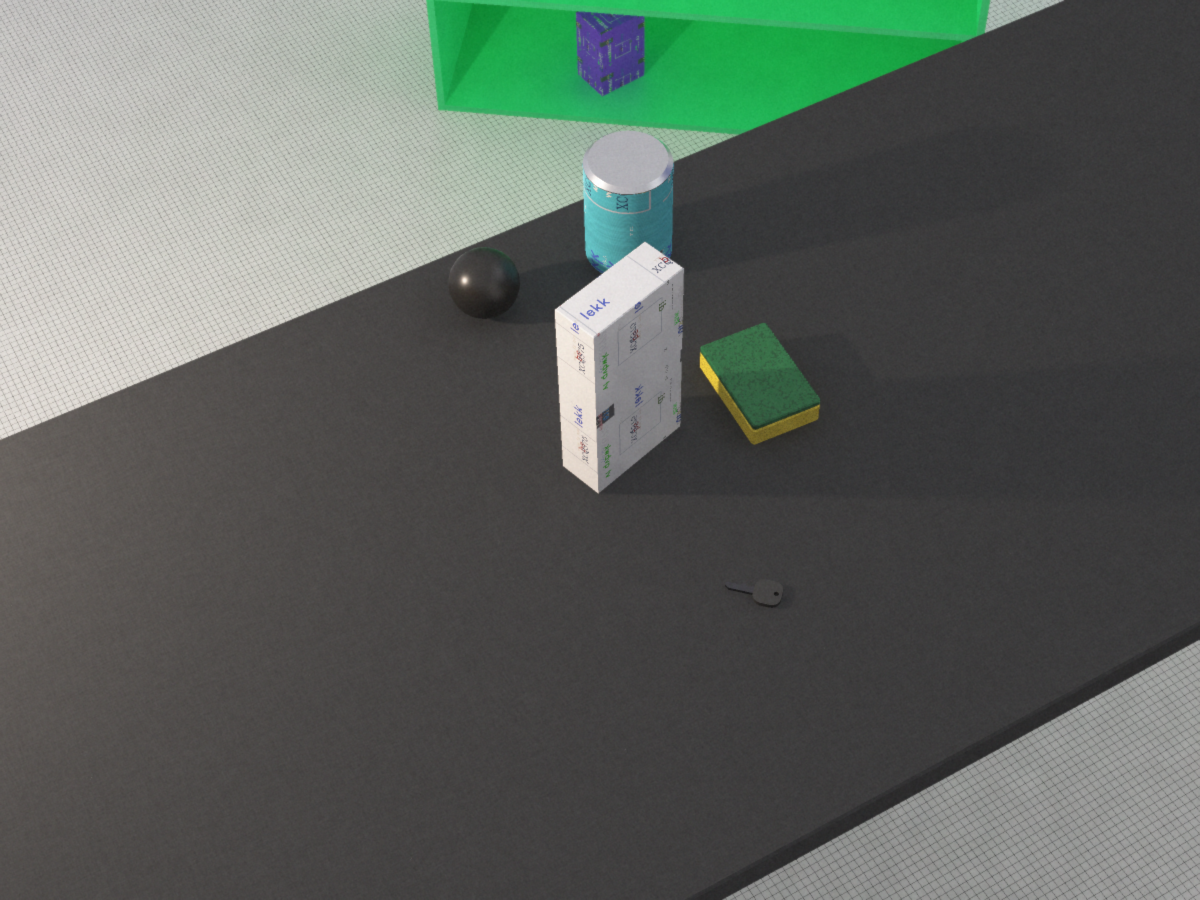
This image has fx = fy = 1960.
<question>Work out how far the sponge at pixel (759,383) is from pixel (919,706).</question>
<answer>~0.30 meters.</answer>
<question>Depth of the sponge at pixel (759,383) from the viewer?</question>
<answer>~1.56 meters.</answer>
<question>how far the can at pixel (627,197) from the key at pixel (760,592)</question>
<answer>~0.35 meters.</answer>
<question>Does the key at pixel (760,592) fall at a range of less than 2.7 meters from the camera? Write 1 for yes and 0 for no.</question>
<answer>1</answer>
